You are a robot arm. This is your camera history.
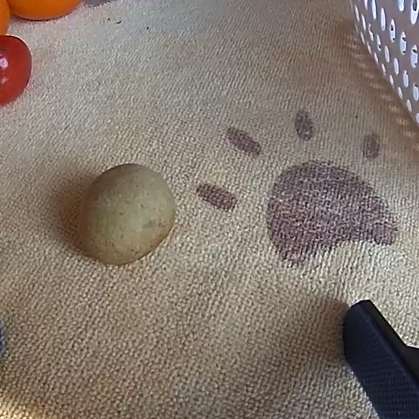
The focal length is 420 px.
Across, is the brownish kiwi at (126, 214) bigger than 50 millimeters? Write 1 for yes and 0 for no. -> 0
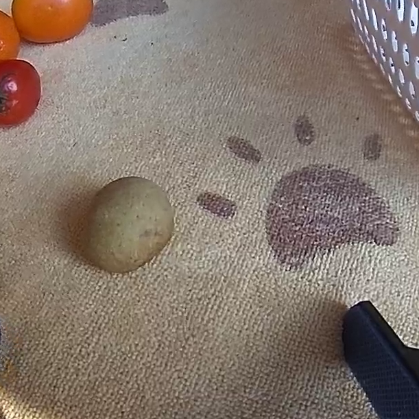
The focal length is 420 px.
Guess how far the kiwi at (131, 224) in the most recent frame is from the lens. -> The z-distance from the camera to the kiwi at (131, 224) in the most recent frame is 117 millimeters.
